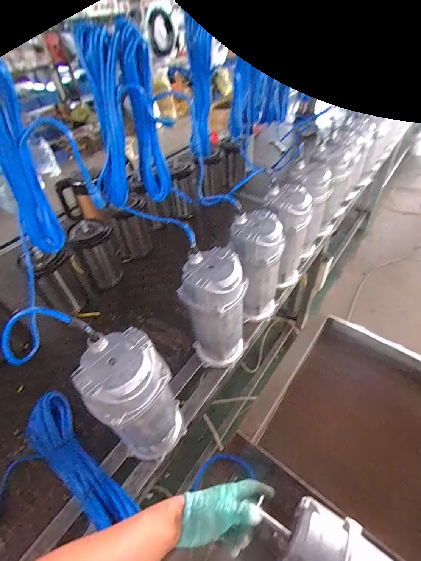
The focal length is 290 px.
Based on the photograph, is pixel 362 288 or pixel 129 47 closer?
pixel 129 47

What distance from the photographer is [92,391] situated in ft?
1.347

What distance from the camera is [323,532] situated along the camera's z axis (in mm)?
417

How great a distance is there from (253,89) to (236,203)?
0.656m

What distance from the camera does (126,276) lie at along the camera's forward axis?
105.6cm

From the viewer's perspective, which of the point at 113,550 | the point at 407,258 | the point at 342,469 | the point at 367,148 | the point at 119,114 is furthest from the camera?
the point at 407,258

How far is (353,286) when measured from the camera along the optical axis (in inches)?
79.67

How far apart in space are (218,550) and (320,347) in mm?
947

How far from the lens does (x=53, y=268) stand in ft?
2.636

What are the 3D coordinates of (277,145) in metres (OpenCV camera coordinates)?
(0.430, -0.862, 1.828)

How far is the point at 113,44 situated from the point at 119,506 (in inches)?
35.92

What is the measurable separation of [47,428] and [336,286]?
1889mm

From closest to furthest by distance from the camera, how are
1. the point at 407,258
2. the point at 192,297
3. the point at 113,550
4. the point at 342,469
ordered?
the point at 113,550
the point at 192,297
the point at 342,469
the point at 407,258

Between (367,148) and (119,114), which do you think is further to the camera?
(367,148)

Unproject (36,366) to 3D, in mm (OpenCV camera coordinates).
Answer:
(-518, 257, 850)

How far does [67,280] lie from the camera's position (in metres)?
0.894

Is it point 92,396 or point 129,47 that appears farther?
point 129,47

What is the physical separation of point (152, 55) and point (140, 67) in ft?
1.959

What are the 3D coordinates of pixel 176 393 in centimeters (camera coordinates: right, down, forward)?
(-8.5, 28.4, 71.4)

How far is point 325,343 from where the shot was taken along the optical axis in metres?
0.832

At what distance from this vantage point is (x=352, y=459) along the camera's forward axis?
758 millimetres

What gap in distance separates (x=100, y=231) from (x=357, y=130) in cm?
100.7

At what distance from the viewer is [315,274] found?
1.338 meters
